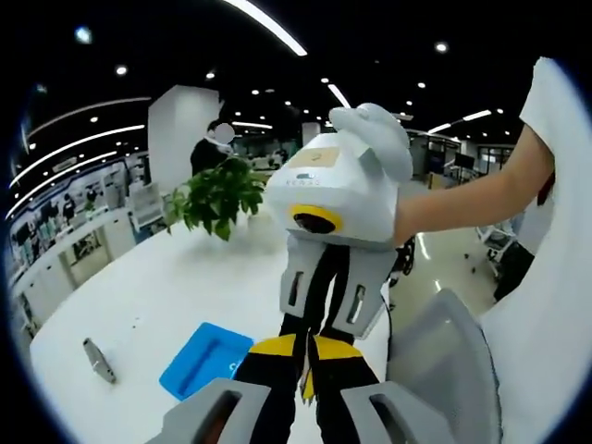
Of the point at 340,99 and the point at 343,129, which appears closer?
the point at 343,129

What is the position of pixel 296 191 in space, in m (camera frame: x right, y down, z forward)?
(-0.005, -0.022, 0.086)

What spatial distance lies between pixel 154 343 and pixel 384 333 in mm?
526

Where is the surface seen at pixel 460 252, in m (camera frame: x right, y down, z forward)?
(2.138, 0.169, 2.119)

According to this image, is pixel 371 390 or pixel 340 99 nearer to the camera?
pixel 371 390

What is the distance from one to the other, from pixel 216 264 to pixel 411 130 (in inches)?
240.85

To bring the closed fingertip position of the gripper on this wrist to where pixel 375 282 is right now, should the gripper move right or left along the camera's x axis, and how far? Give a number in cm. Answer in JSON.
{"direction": "right", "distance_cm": 4.0}

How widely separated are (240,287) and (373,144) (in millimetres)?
512

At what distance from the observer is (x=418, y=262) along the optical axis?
2011 millimetres

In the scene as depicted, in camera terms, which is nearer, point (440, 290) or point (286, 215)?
point (286, 215)

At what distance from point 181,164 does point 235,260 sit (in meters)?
2.96

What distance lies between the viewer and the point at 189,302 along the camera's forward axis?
0.44 metres

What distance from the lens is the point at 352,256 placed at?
0.421 feet

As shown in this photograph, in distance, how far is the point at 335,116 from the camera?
3.66 inches

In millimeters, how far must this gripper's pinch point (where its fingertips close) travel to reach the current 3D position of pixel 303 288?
34

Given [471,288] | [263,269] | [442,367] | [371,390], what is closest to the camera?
[371,390]

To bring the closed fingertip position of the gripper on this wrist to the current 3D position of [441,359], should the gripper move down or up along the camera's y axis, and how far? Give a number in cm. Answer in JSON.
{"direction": "down", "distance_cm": 12.4}

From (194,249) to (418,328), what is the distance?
2.613 feet

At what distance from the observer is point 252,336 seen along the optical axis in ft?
1.20

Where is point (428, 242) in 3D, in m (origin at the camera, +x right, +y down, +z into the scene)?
(1.745, 0.027, 2.423)

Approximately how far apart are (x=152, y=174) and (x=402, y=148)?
3.99 metres

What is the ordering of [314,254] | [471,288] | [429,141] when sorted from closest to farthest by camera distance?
1. [314,254]
2. [471,288]
3. [429,141]

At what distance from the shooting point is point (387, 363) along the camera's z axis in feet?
1.00

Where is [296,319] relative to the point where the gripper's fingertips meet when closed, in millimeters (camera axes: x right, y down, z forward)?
(-11, -2, 18)

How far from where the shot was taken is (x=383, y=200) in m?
0.09

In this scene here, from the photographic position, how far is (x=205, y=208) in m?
0.57

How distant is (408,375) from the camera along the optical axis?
24.7cm
